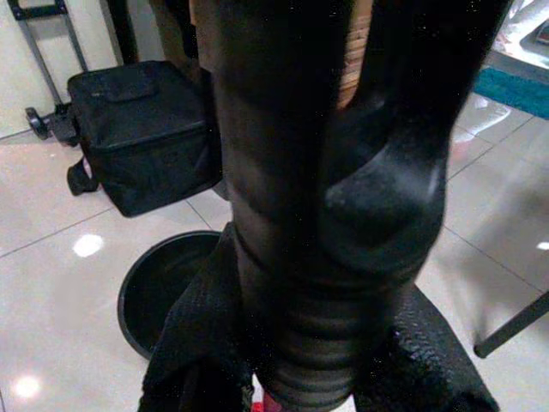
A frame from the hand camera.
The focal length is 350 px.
Find which of the point at (365, 357) and the point at (103, 392) lies farther from the camera.
point at (103, 392)
As seen in the photo, which lies farther from the camera: the point at (322, 87) or the point at (36, 348)?
point at (36, 348)
Is the point at (61, 320) nearer to the point the photo was taken from than the point at (42, 112)?
yes
dist the point at (61, 320) to the point at (322, 87), in millimetres? Number only.
960
